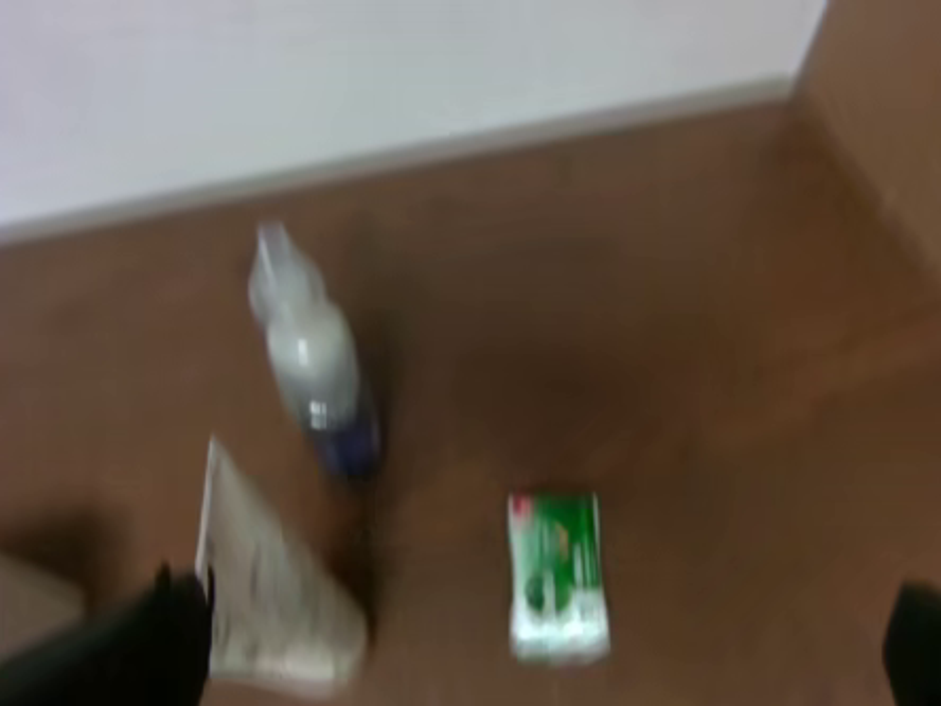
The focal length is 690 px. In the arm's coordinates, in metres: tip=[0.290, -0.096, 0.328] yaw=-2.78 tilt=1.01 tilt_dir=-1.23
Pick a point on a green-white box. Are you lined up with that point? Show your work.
Green-white box: at (560, 573)
Where the gripper would land if it went straight down: below the image
Offset right in the image ~ 0.018 m
Offset up in the image ~ 0.103 m
Image right, in the arm's axes = (cos(yaw), sin(yaw)) = (cos(-2.78), sin(-2.78)) = (-0.935, -0.354)
Image up, in the arm's axes = (-sin(yaw), cos(yaw)) = (0.354, -0.935)
Move = offset right * image right + offset up * image up = 0.018 * (-0.935, -0.354) + 0.103 * (0.354, -0.935) = (0.020, -0.103) m
Goal = tip + move = (0.290, -0.096) + (0.020, -0.103) = (0.310, -0.199) m
Distance to move = sqrt(0.020**2 + (-0.103)**2) = 0.105 m
Lined up (within 0.02 m)? 0.105 >= 0.02, so no
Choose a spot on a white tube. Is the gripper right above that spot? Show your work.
White tube: at (276, 584)
Where the gripper would land if it went straight down: below the image
Offset right in the image ~ -0.102 m
Offset up in the image ~ 0.057 m
Image right, in the arm's axes = (cos(yaw), sin(yaw)) = (cos(-2.78), sin(-2.78)) = (-0.935, -0.354)
Image up, in the arm's axes = (-sin(yaw), cos(yaw)) = (0.354, -0.935)
Move = offset right * image right + offset up * image up = -0.102 * (-0.935, -0.354) + 0.057 * (0.354, -0.935) = (0.116, -0.017) m
Goal = tip + move = (0.290, -0.096) + (0.116, -0.017) = (0.406, -0.113) m
Distance to move = sqrt(0.116**2 + (-0.017)**2) = 0.117 m
Lined up (within 0.02 m)? 0.117 >= 0.02, so no
